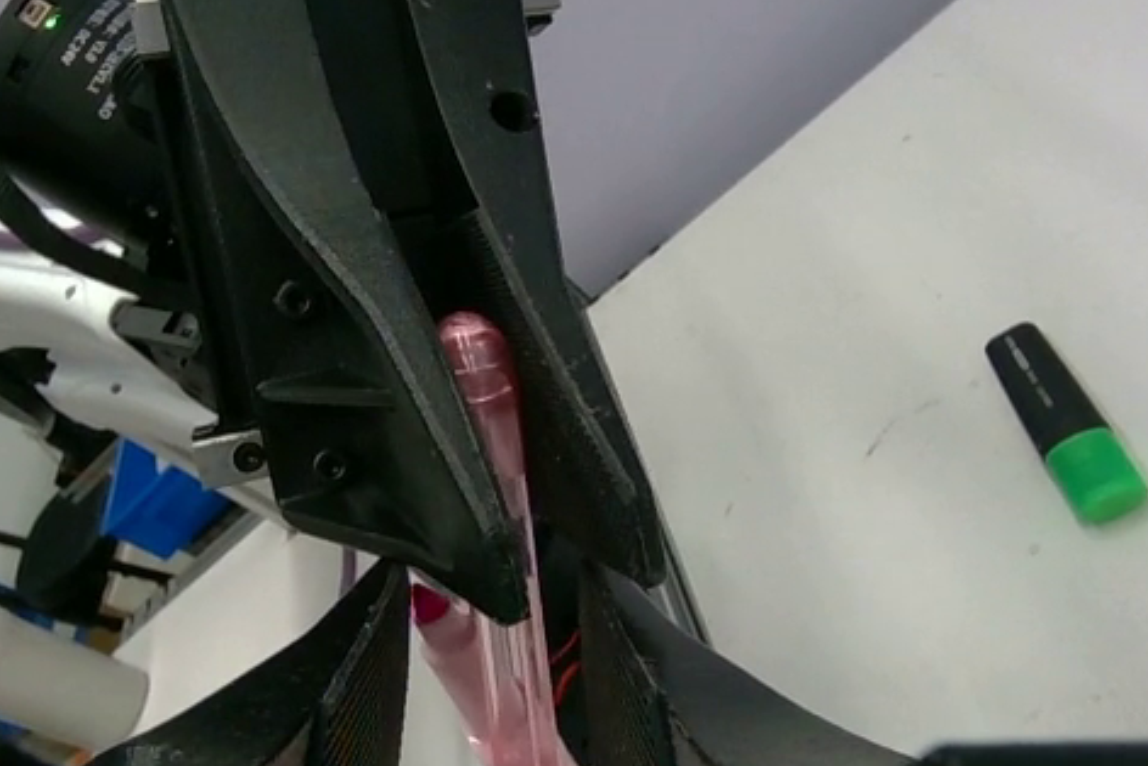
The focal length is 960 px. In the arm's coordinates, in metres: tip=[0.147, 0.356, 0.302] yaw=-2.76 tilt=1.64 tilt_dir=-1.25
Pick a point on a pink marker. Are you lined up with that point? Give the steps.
Pink marker: at (492, 667)
Where the gripper would land if it went straight down: (494, 552)
Gap right in the picture ≈ -0.007 m
Gap up in the picture ≈ -0.014 m
Picture right, in the arm's axes = (cos(yaw), sin(yaw)) = (cos(-2.76), sin(-2.76)) = (-0.928, -0.372)
Picture up, in the arm's axes = (-sin(yaw), cos(yaw)) = (0.372, -0.928)
Move = gap right × picture right + gap up × picture up = -0.007 × (-0.928, -0.372) + (-0.014) × (0.372, -0.928) = (0.001, 0.016) m
Target = tip + move = (0.147, 0.356) + (0.001, 0.016) = (0.148, 0.372) m
Length of the move = √(0.001² + 0.016²) = 0.016 m
Lined up (within 0.02 m)? 0.016 < 0.02, so yes
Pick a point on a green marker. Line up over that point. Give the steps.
Green marker: at (1071, 434)
Where the gripper would land if it went straight down: (494, 552)
Gap right in the picture ≈ 0.066 m
Gap up in the picture ≈ 0.179 m
Picture right, in the arm's axes = (cos(yaw), sin(yaw)) = (cos(-2.76), sin(-2.76)) = (-0.928, -0.372)
Picture up, in the arm's axes = (-sin(yaw), cos(yaw)) = (0.372, -0.928)
Move = gap right × picture right + gap up × picture up = 0.066 × (-0.928, -0.372) + 0.179 × (0.372, -0.928) = (0.005, -0.191) m
Target = tip + move = (0.147, 0.356) + (0.005, -0.191) = (0.152, 0.165) m
Length of the move = √(0.005² + (-0.191)²) = 0.191 m
Lined up before the move (within 0.02 m)? 0.191 ≥ 0.02, so no
